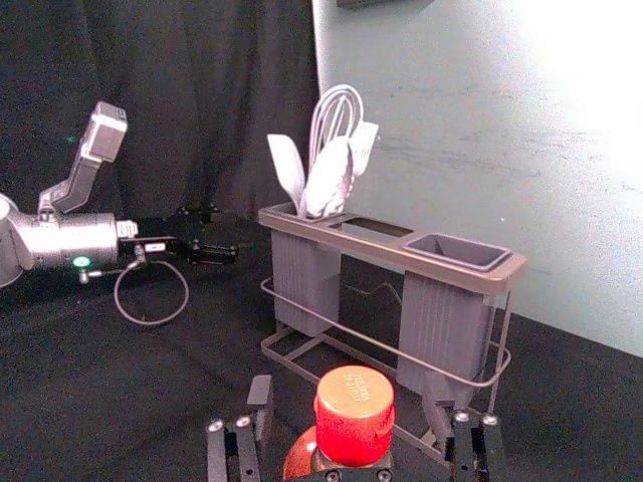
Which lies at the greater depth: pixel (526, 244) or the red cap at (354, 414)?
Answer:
Pixel (526, 244)
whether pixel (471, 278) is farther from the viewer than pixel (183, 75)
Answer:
No
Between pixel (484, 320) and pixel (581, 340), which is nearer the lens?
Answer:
Pixel (484, 320)
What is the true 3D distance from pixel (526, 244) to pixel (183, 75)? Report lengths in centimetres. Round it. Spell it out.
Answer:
Seventy-nine centimetres
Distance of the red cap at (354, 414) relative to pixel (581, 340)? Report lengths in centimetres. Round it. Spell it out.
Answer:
Forty-five centimetres
